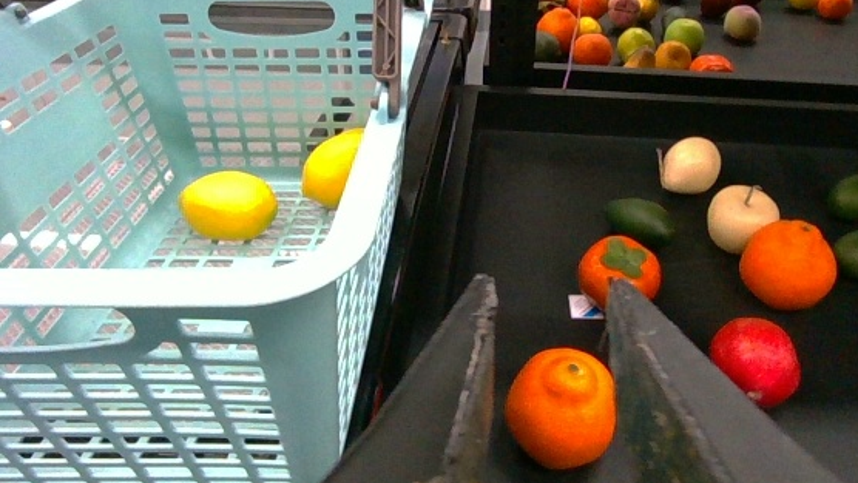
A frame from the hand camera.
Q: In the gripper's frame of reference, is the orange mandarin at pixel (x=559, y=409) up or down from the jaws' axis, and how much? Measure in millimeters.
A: down 338 millimetres
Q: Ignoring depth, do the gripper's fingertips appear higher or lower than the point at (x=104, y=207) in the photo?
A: lower
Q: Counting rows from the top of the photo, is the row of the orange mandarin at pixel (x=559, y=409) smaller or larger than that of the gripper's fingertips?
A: larger
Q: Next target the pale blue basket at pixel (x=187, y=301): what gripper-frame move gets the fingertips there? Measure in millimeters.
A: left 103 millimetres, then down 62 millimetres, then forward 66 millimetres
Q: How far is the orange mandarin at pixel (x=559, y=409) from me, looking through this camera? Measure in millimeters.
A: 483 millimetres
